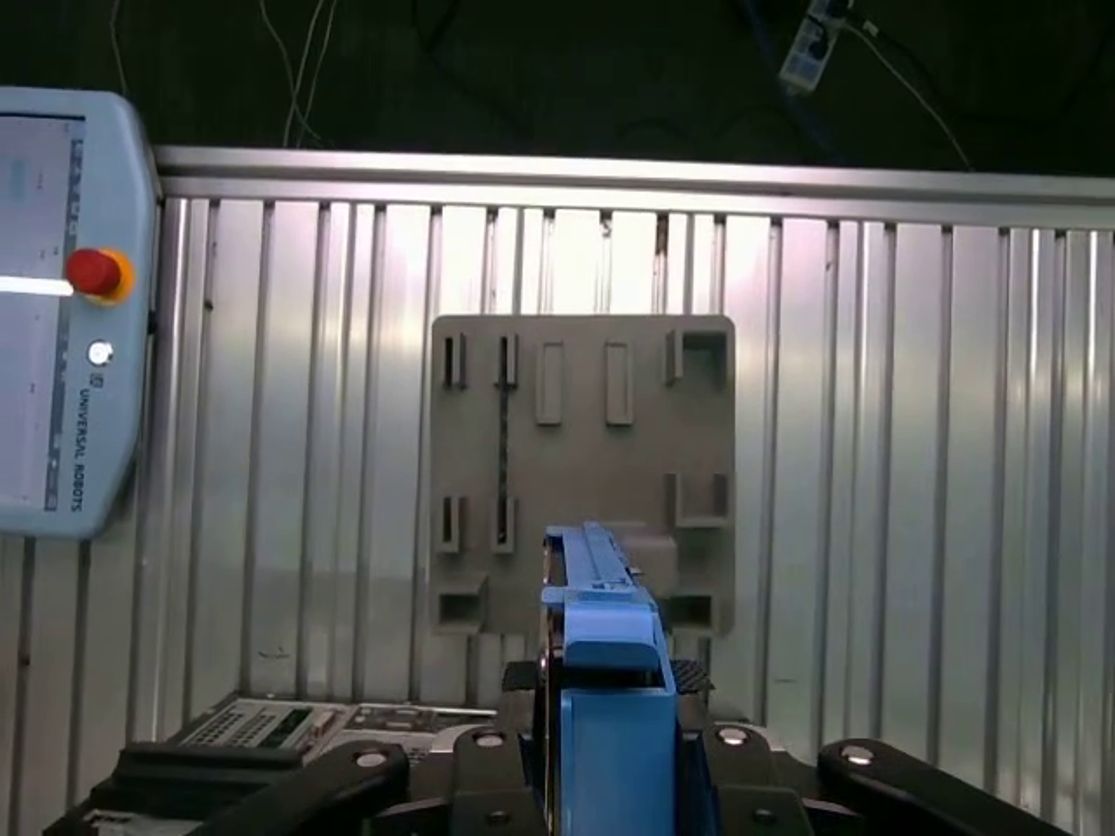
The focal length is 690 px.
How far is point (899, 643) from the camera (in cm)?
47.3
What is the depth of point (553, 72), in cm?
133.1
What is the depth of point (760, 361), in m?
0.48
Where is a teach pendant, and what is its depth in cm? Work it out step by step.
Position in the image: (53, 349)
Opposite edges: (79, 91), (79, 539)
Apparent size = 539 - 91 = 448 px
Actual size ≈ 29.8 cm
Distance = focal length × actual size / apparent size = 690 × 29.8 / 448 = 45.9 cm
